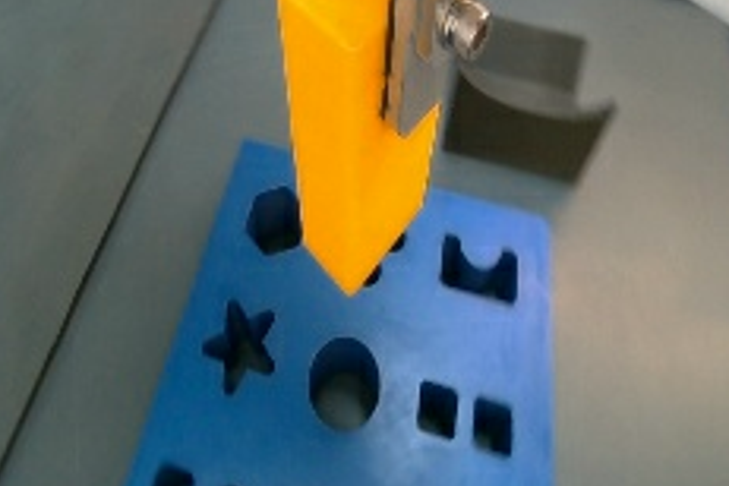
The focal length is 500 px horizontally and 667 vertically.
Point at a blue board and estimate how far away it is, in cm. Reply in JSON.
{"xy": [411, 414], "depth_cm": 28.5}
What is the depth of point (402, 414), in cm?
28.5
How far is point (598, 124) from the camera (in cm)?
37.4
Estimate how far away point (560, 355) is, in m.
0.35
